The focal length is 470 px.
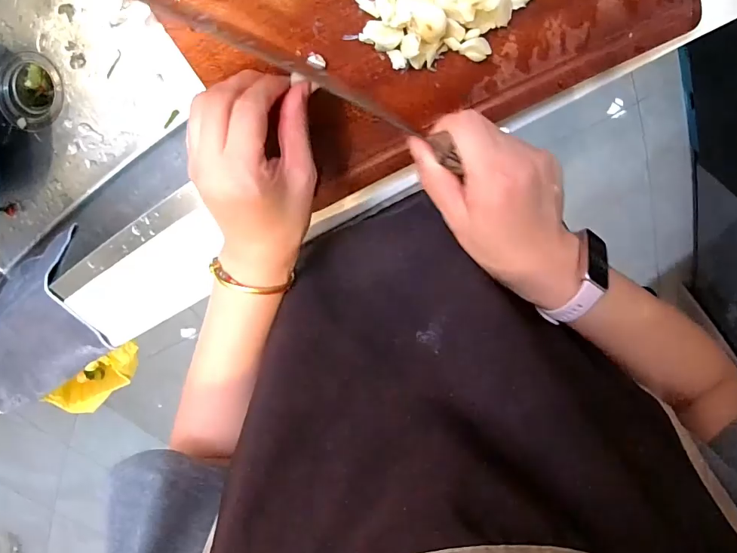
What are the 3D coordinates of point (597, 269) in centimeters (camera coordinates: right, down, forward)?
(14.7, -0.2, 27.2)

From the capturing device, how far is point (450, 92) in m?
0.308

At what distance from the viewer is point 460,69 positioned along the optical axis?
29.8cm

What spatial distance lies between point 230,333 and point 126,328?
0.727 feet

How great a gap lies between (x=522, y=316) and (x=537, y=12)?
0.213 meters

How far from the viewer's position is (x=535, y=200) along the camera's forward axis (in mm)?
251

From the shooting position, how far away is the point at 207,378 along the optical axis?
0.325 metres

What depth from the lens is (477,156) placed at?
241 millimetres

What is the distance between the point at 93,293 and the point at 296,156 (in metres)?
0.314

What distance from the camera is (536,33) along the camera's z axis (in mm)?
286

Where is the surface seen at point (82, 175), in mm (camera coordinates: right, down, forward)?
(-386, -129, 531)

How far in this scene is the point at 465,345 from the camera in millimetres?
278

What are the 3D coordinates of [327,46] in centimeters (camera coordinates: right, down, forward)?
(-2.6, -15.1, 27.9)

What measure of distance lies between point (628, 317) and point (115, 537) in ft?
1.225

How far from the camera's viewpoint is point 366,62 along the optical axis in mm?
287

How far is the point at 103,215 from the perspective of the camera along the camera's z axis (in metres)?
0.545
